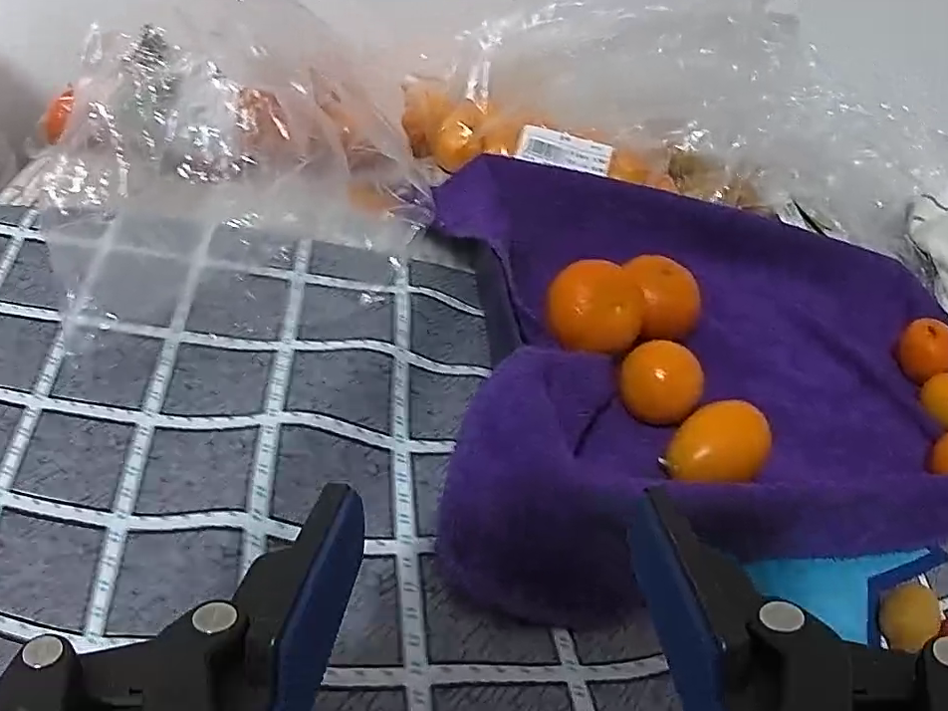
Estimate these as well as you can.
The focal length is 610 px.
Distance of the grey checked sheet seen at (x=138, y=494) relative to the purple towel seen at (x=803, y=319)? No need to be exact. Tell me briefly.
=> Estimated: 34 cm.
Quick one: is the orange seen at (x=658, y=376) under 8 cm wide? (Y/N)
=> Y.
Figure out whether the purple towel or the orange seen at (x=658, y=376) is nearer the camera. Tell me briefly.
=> The orange, I think.
